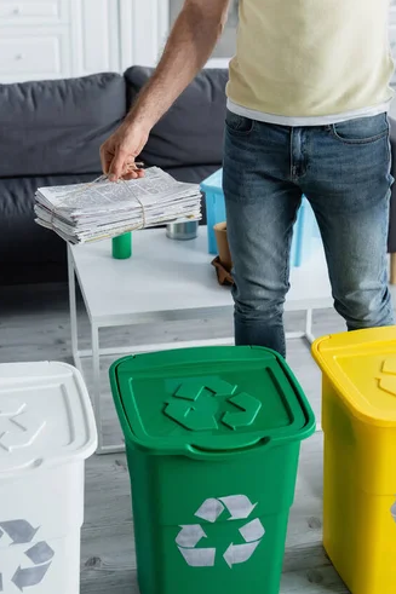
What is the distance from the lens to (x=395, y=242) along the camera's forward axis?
3077mm

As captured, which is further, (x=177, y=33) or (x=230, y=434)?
(x=177, y=33)

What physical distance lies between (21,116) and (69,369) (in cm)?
160

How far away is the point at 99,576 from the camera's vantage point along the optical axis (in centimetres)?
193

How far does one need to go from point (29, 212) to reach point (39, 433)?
1.46 meters

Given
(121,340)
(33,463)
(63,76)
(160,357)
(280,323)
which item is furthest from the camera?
(63,76)

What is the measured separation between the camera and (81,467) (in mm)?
1557

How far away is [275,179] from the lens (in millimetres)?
1894

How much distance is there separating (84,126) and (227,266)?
3.40 feet

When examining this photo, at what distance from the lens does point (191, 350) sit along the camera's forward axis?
1.78 metres

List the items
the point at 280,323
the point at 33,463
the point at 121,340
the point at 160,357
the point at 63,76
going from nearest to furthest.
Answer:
the point at 33,463 → the point at 160,357 → the point at 280,323 → the point at 121,340 → the point at 63,76

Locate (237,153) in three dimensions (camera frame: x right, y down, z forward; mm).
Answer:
(81, -290, 1897)

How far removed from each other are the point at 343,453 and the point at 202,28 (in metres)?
0.91

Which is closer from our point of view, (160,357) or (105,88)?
(160,357)

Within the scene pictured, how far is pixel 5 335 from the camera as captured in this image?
291 cm

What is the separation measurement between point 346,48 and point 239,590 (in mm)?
1022

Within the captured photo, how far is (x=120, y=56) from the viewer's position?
17.2 ft

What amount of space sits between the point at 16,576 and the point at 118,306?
809 mm

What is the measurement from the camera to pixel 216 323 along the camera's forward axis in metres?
3.00

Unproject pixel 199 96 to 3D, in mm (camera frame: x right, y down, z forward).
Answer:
(4, -675, 3160)

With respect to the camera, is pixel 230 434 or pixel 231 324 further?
pixel 231 324

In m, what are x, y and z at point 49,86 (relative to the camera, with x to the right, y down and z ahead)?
(-0.50, -0.71, 3.17)

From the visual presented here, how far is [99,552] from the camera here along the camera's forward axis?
200 cm
